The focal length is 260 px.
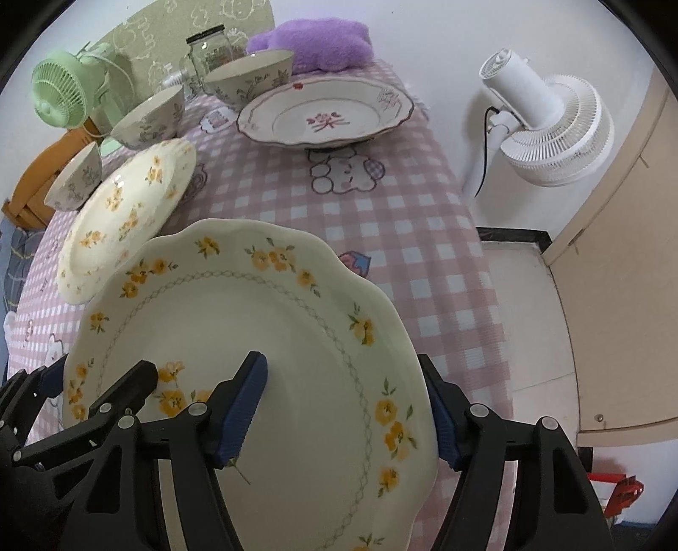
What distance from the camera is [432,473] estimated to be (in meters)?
0.070

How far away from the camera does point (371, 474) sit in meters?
0.087

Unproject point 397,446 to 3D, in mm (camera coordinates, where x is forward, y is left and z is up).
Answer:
(83, -23, -58)

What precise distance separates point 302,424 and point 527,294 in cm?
115.0

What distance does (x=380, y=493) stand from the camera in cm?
7.9

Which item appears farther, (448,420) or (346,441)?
(346,441)

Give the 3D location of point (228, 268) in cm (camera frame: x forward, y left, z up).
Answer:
(13.9, 6.1, 1.2)

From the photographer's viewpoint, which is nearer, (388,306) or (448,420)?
(448,420)

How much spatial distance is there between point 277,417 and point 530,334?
1097 mm

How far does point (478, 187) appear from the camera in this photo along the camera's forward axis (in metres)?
0.513

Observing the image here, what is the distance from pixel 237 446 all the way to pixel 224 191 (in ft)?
0.684

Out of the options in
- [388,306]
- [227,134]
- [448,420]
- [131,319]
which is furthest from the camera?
[227,134]

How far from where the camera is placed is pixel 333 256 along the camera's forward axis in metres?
0.113

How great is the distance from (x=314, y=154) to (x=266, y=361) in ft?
0.624

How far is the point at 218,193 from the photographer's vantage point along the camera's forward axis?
209 millimetres

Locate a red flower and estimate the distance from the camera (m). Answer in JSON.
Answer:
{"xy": [326, 114], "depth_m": 0.244}

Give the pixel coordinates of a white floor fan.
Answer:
(547, 118)

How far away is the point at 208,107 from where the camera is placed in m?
0.319

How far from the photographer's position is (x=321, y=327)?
0.394 ft
